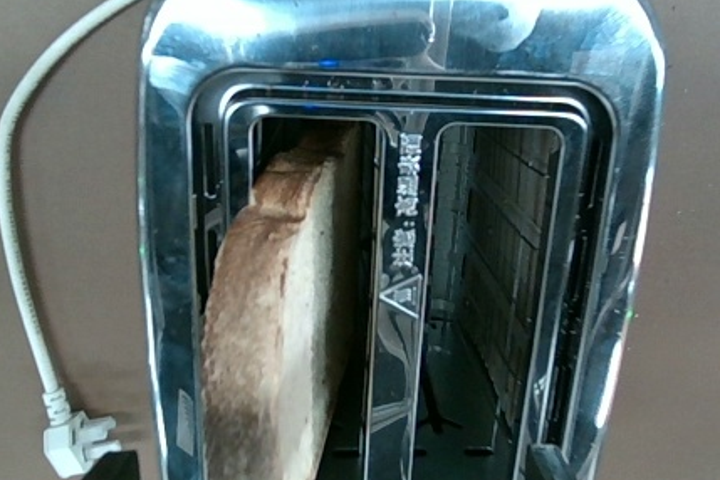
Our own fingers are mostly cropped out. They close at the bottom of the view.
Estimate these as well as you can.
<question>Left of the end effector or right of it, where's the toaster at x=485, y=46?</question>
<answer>Right, that's it.</answer>
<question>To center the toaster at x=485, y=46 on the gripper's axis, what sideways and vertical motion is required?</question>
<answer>Shift 1.5in right and 4.2in up.</answer>
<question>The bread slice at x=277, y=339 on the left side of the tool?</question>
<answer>yep</answer>
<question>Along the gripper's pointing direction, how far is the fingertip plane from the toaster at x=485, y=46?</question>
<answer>Around 0.7in to go.</answer>
